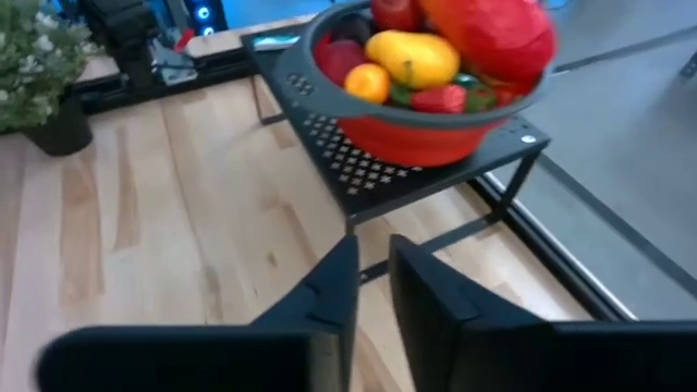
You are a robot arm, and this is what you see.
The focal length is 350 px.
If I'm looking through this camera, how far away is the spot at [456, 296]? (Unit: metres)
0.067 m
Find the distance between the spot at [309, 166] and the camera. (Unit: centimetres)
49.4 cm
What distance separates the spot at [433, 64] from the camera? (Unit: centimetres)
23.9 cm
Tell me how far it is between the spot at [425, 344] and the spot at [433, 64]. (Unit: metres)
0.208 m
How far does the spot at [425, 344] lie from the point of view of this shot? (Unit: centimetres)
7.4 cm
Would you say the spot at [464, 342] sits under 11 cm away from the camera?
yes
